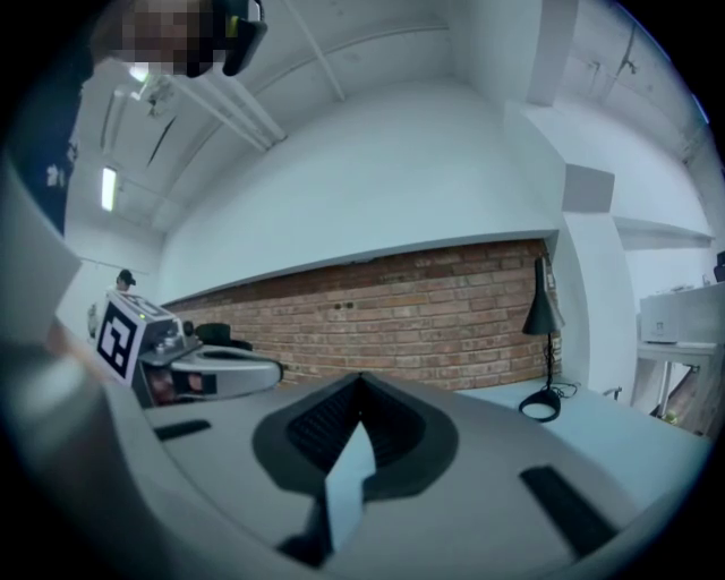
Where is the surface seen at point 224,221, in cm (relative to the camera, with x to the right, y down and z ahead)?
(-127.4, -62.5, 123.2)

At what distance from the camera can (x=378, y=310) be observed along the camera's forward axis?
32.14 inches

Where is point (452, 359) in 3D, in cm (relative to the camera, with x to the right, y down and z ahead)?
(39.2, 31.1, 67.5)

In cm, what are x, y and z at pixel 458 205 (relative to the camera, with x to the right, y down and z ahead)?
(40.7, -36.6, 63.8)

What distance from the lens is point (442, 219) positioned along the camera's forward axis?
653 mm

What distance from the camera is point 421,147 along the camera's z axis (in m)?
0.73

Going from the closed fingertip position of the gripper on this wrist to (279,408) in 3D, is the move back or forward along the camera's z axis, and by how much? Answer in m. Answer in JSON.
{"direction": "back", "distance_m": 0.050}

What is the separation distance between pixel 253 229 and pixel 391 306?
107.6cm

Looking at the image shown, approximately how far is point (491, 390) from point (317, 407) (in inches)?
33.03

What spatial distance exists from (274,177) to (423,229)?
3.918ft

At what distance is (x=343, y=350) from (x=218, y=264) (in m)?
1.27

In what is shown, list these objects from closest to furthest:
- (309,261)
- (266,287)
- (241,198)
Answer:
(309,261) < (266,287) < (241,198)

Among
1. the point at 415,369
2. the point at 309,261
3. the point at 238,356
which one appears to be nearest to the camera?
the point at 238,356

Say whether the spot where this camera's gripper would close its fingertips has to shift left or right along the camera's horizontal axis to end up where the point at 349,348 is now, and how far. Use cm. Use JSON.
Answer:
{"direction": "left", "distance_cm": 6.9}

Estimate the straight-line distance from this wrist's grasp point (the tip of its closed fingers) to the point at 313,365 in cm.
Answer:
90.3

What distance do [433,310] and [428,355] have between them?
20.2 cm

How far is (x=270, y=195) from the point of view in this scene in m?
1.05

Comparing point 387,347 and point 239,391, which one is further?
point 387,347

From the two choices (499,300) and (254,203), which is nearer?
(499,300)

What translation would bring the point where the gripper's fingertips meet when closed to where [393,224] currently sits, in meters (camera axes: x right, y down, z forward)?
(0.136, -0.340, 0.610)

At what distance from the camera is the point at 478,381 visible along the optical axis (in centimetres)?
61.9

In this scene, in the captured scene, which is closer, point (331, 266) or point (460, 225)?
point (460, 225)

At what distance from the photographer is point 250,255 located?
1001mm

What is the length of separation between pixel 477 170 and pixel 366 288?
0.81m

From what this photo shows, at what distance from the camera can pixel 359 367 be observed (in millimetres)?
800

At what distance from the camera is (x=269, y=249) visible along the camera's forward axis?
945 millimetres

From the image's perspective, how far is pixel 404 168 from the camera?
741 millimetres
